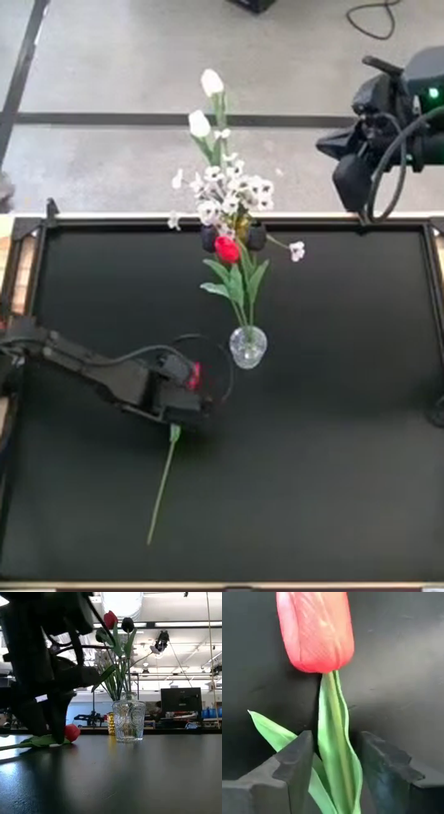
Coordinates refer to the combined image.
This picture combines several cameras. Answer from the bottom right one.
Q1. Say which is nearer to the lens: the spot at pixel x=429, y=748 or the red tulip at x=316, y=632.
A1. the red tulip at x=316, y=632

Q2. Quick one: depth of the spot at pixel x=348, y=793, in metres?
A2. 0.100 metres

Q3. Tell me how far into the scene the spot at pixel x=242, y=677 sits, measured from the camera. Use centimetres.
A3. 9.1 centimetres

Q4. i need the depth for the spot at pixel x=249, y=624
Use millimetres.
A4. 90 millimetres

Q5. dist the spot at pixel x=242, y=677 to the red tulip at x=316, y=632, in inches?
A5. 1.7 inches

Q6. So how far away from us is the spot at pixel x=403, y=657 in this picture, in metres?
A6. 0.109 metres

